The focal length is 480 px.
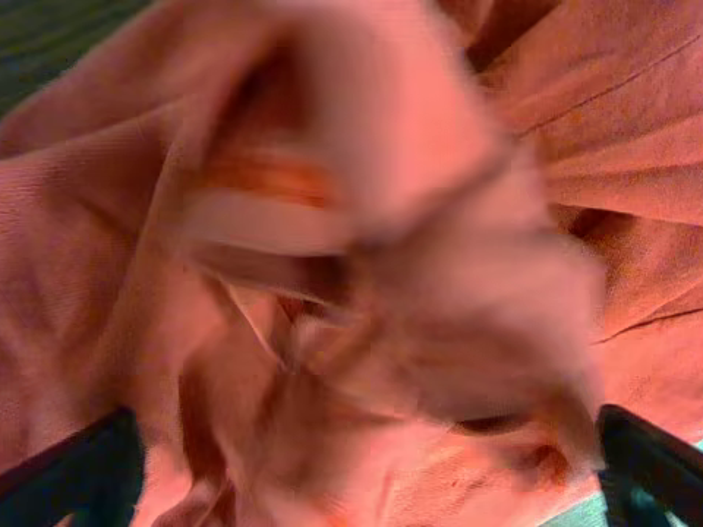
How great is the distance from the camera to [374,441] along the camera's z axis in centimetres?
14.6

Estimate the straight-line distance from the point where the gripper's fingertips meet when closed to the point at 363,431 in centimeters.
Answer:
5.3

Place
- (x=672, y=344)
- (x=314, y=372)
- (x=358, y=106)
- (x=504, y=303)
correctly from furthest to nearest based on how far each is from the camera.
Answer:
(x=672, y=344)
(x=314, y=372)
(x=504, y=303)
(x=358, y=106)

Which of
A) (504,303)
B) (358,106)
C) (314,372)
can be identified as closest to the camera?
(358,106)

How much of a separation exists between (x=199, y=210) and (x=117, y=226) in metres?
0.020

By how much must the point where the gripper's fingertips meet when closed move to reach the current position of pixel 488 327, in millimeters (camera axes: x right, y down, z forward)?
(34, -17, 31)

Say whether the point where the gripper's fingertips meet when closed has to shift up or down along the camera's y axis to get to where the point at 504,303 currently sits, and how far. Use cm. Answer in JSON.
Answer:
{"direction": "up", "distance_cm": 2.3}

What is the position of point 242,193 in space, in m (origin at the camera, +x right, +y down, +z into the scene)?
(-0.026, -0.017, 0.115)

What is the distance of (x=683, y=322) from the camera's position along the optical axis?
0.612 ft

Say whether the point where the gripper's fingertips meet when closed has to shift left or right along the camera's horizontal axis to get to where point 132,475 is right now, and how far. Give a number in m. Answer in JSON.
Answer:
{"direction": "left", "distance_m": 0.046}

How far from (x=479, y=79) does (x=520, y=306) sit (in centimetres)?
6.3

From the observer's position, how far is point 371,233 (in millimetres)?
117

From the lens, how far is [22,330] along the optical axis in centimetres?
11.2

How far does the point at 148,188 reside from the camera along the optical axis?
11.6 centimetres

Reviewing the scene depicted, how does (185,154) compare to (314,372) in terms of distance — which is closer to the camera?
(185,154)

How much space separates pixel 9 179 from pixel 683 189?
0.600 ft

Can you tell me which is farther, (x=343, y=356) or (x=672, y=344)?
(x=672, y=344)

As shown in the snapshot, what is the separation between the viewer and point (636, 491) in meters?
0.080

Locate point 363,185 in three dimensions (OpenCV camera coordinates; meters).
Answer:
(0.003, -0.018, 0.110)

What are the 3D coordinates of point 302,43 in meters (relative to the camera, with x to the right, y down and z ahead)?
(-0.010, -0.047, 0.101)

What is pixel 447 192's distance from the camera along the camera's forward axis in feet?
0.383

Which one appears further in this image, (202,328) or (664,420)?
(664,420)

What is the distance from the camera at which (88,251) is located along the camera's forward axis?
11.4 centimetres

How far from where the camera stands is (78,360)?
0.117 metres

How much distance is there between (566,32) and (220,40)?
0.295 feet

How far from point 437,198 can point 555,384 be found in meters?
0.066
